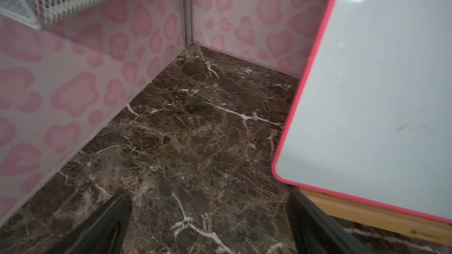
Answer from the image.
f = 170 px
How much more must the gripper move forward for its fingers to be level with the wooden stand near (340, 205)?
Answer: Roughly 0.075 m
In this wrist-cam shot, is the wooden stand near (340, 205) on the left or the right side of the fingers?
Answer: Right
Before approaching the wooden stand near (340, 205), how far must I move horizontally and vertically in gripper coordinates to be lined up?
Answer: Right 0.170 m / down 0.117 m
